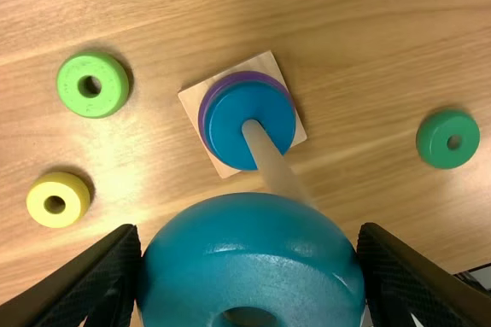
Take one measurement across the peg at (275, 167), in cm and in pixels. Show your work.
Real size ≈ 1.3 cm
Edges: (262, 177), (286, 161)
Apparent size = √((286 − 262)² + (177 − 161)²) = 29 px
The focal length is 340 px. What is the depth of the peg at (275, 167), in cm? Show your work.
Depth = focal length × real size / apparent size = 340 × 1.3 / 29 = 15.2 cm
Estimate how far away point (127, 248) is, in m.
0.077
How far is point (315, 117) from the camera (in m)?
0.309
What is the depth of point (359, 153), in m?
0.324
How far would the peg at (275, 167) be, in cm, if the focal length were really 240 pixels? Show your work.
Depth = focal length × real size / apparent size = 240 × 1.3 / 29 = 10.8 cm
